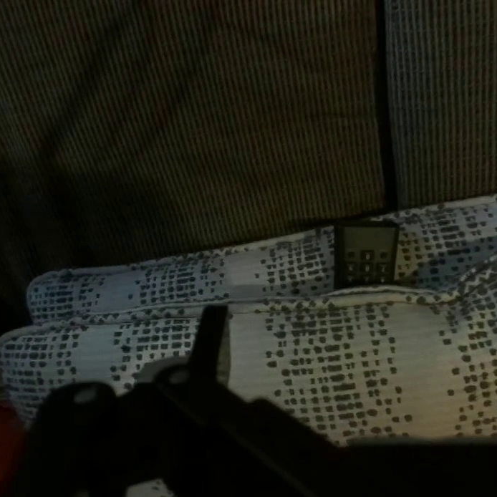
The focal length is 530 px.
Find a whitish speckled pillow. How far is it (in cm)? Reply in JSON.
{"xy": [329, 373], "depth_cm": 35.1}
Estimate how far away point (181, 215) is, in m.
0.51
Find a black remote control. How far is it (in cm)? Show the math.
Position in the image: (366, 253)
Edges: (334, 254), (396, 254)
Size in the image = 396 - 334 = 62 px
Actual size: about 4.9 cm
Distance from the camera = focal length * actual size / size in the image = 530 * 4.9 / 62 = 41.9 cm
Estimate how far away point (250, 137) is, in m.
0.47
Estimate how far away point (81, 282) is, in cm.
49.7
